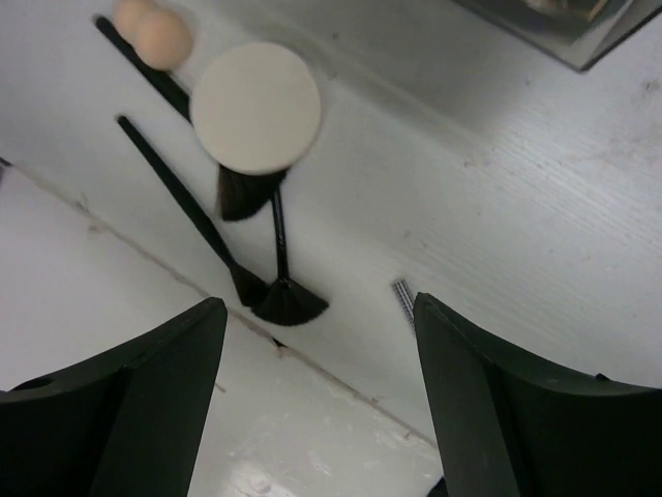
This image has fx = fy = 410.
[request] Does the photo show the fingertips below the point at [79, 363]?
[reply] No
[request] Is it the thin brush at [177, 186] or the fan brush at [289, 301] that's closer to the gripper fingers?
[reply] fan brush
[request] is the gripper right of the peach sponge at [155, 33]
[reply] Yes
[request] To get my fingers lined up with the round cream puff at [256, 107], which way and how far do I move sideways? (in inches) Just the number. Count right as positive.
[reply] -2
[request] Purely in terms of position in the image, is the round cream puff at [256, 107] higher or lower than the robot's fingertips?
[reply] Higher
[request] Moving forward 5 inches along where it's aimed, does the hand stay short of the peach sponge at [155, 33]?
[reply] Yes
